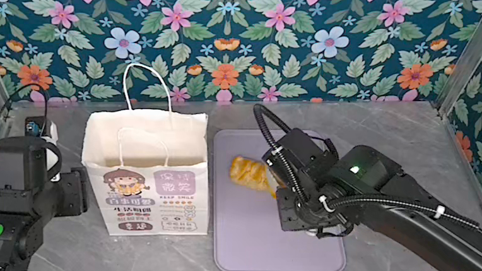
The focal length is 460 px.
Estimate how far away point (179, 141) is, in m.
0.902
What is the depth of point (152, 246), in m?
0.982
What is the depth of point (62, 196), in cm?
66.8
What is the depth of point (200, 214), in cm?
91.6
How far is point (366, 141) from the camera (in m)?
1.159
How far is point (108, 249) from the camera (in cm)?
98.0
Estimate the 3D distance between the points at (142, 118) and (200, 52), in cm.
35.6
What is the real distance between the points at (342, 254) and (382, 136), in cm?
36.8
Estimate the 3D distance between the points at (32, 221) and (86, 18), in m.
0.665
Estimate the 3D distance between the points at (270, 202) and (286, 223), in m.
0.341
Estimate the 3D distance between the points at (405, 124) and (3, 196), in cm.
100.4
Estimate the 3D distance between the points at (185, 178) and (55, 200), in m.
0.252
